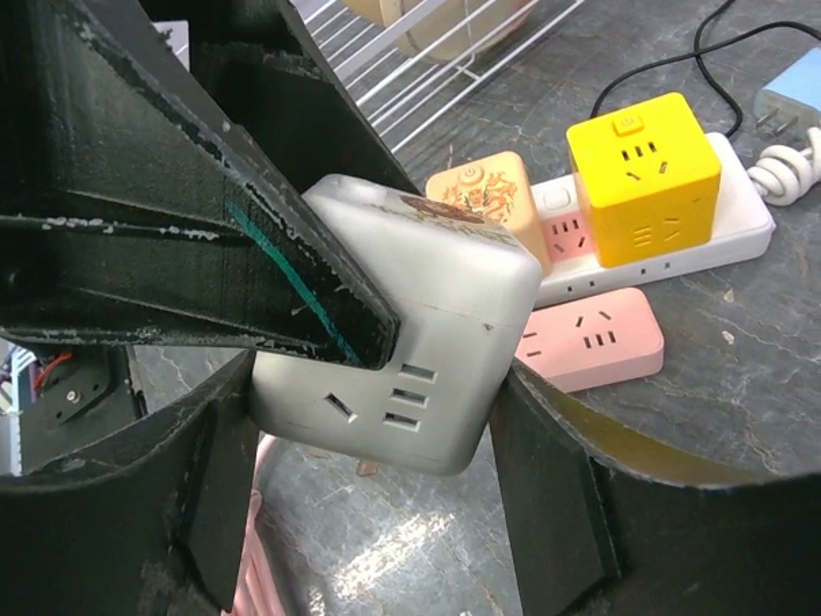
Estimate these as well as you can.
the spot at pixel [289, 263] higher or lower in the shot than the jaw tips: Higher.
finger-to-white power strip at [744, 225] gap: 24.2 cm.
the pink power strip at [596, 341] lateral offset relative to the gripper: 11.6 cm right.
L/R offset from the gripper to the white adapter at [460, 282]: 1.8 cm right.
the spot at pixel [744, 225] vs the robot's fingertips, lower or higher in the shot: Higher.
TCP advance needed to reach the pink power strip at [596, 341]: 8.1 cm.
